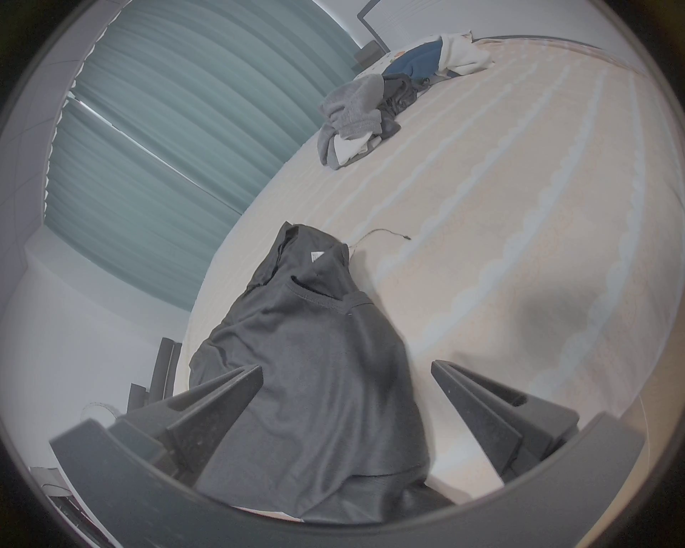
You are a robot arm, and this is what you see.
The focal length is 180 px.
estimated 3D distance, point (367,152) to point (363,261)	258 mm.
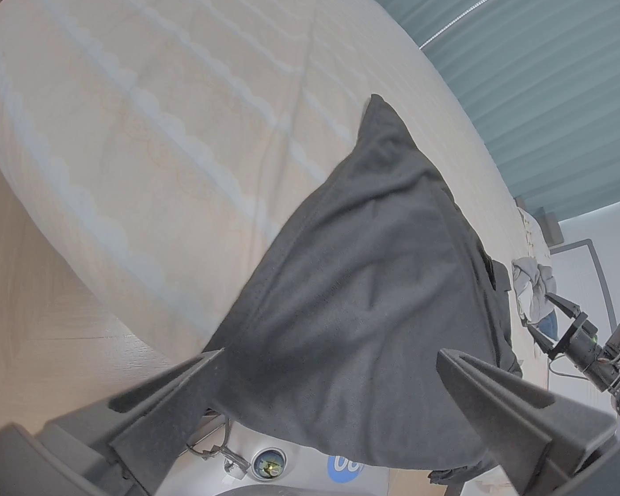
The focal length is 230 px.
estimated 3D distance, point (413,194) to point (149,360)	307 mm.
